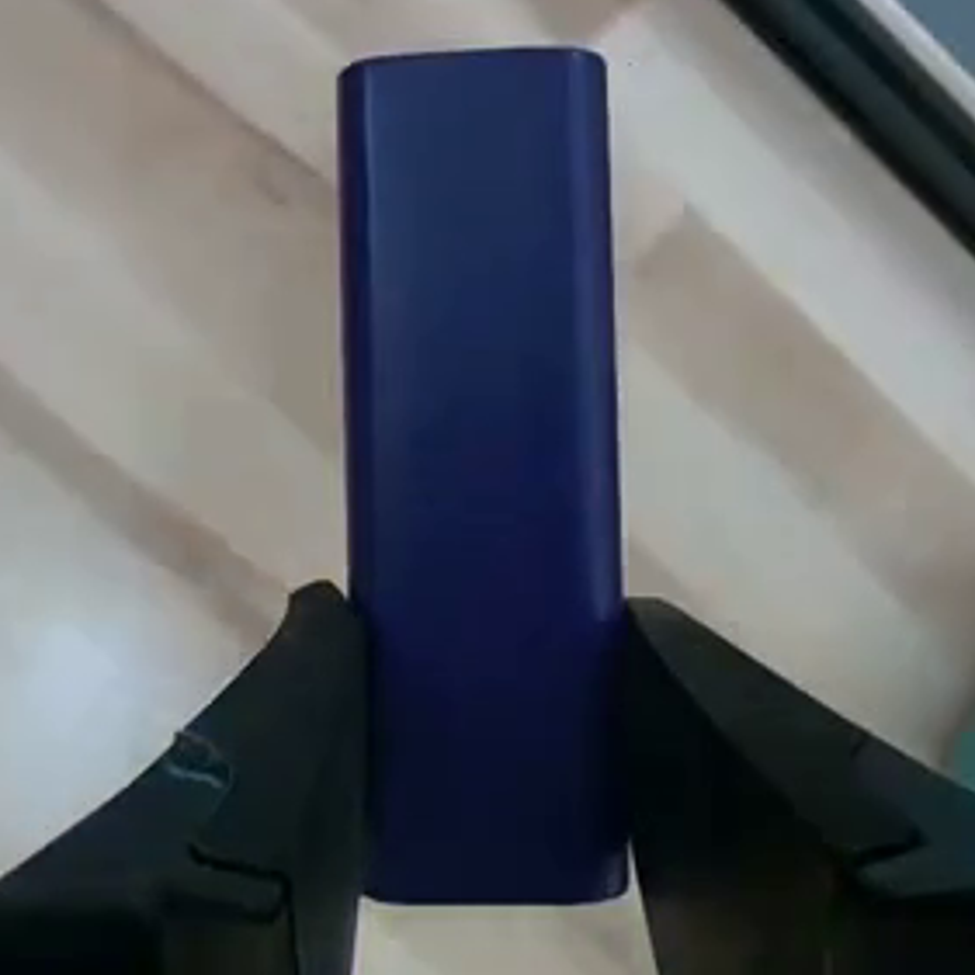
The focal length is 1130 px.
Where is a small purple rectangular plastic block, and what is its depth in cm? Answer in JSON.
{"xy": [470, 126], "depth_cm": 10.3}
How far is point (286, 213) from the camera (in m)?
0.328
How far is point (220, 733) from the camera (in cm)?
7.5
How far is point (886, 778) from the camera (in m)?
0.070
